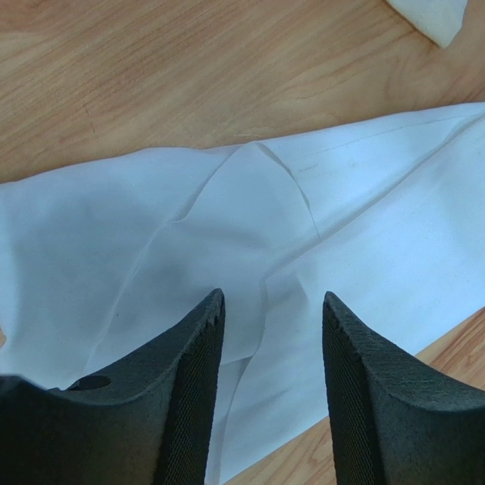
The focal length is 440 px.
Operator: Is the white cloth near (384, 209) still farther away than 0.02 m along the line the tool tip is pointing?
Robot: Yes
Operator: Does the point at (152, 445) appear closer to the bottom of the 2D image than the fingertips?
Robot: Yes
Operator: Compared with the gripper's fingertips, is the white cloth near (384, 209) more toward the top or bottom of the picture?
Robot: Top
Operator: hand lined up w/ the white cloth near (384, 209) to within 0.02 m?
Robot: No
